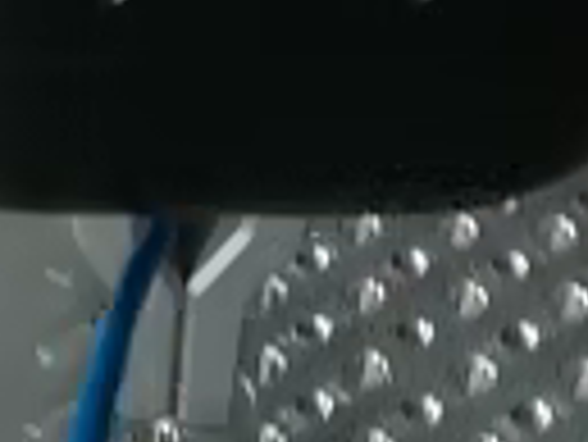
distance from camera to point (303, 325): 28.4 centimetres
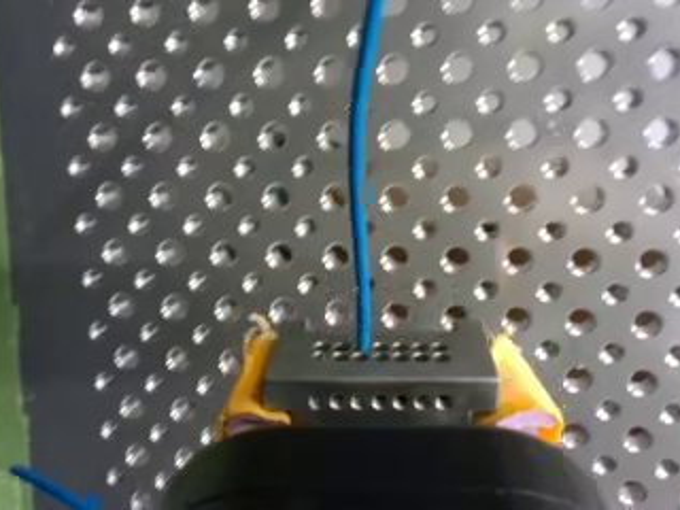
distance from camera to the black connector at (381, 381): 11.0 centimetres
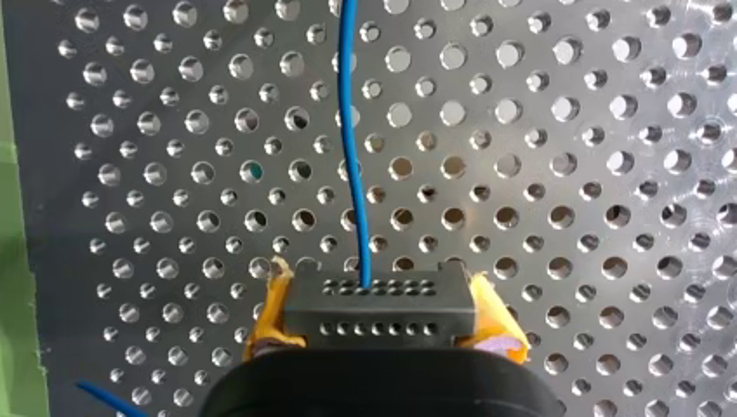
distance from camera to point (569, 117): 19.2 centimetres
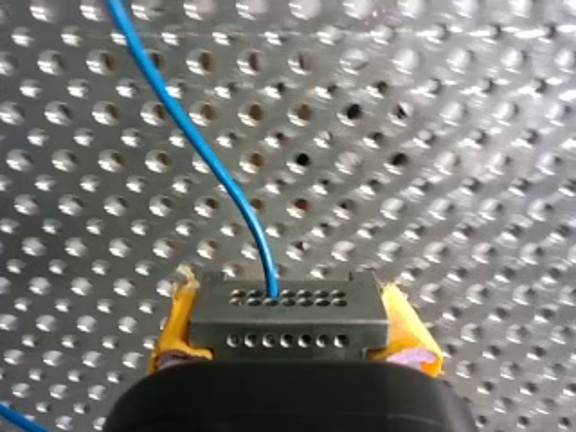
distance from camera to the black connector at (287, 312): 11.2 centimetres
